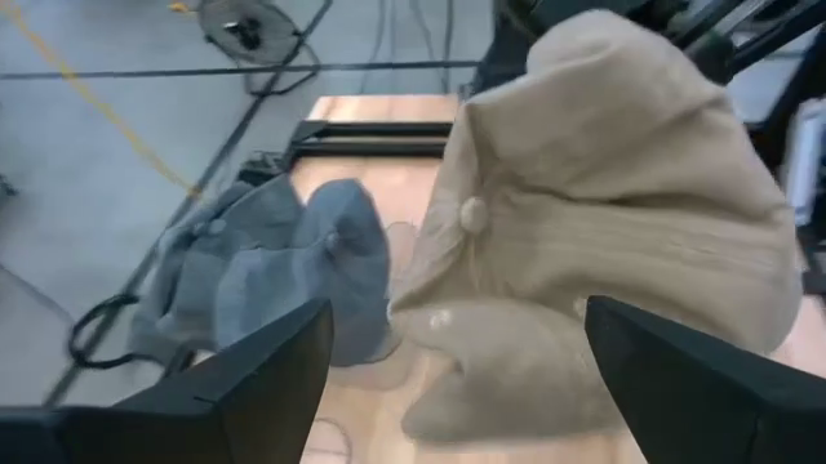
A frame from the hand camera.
| remaining TCP advance to the grey hats | 248 millimeters |
| the grey hats lateral offset from jaws | left by 134 millimeters |
